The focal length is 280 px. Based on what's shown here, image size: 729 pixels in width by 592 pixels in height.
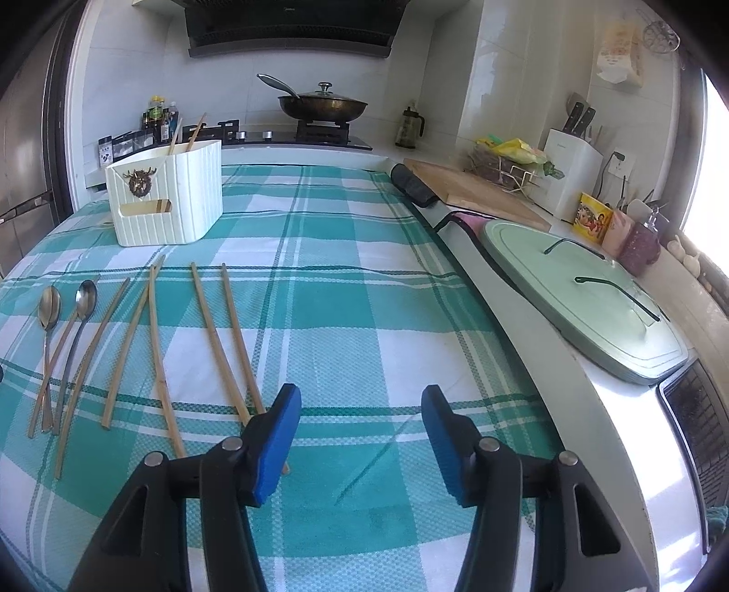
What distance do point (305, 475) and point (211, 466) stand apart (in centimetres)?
9.7

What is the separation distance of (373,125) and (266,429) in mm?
1362

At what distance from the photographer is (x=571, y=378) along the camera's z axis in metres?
0.16

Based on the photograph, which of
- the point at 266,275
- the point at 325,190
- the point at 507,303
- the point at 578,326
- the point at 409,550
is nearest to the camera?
the point at 409,550

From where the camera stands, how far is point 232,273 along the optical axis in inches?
11.09

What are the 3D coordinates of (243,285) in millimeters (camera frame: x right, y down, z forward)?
(-119, -30, 268)

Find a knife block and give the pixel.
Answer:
[574, 169]

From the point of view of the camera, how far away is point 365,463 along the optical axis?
0.15 meters

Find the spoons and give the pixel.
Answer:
(49, 305)

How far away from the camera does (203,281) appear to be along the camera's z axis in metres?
0.27

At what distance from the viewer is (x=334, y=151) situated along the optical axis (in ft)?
2.17

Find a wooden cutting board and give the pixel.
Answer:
(474,187)

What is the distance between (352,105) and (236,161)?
43.6 centimetres

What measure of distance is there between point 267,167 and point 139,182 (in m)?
0.46

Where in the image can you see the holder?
[169, 196]

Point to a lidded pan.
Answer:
(324, 107)

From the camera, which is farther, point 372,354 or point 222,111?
point 222,111

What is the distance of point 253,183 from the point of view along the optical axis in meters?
0.54

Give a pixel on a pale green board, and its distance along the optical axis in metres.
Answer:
(583, 301), 0.202 metres

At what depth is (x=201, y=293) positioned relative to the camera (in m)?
0.24

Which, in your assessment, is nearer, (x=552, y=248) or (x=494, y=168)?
(x=552, y=248)

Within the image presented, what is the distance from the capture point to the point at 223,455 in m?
0.07

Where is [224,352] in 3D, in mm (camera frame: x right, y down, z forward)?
(-107, 29, 203)
